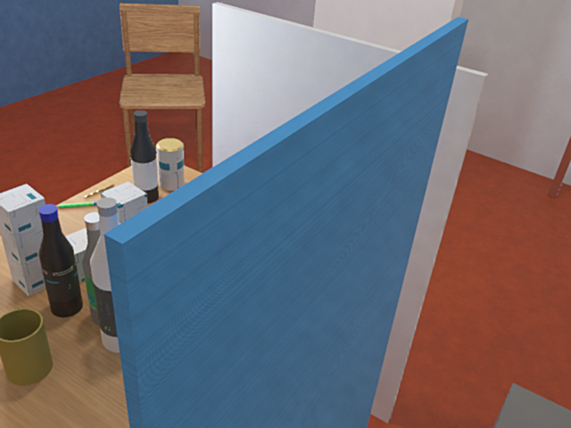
The image puts the bottle near 59,266 at a depth of 1037 millimetres.
Straight-line distance, the mug near 27,352 to the can near 170,164: 628 millimetres.
Relative to the camera, the can near 170,164 sits at a depth of 1443 millimetres.
From the lens, the mug near 27,352 is about 936 millimetres away.
